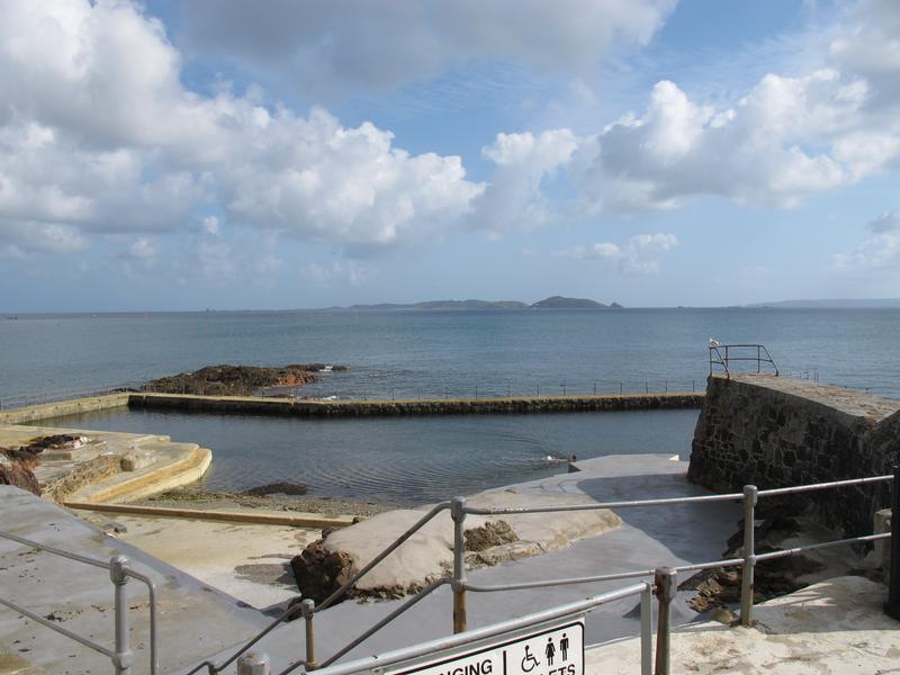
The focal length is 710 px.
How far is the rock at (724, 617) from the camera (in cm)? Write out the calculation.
Opposite edges: (710, 614), (739, 619)
True size ≈ 19.8 cm
Size in pixels = √((739 − 710)² + (619 − 614)²) = 29 px
Distance from the camera = focal length × true size / size in pixels = 710 × 19.8 / 29 = 484.8 cm
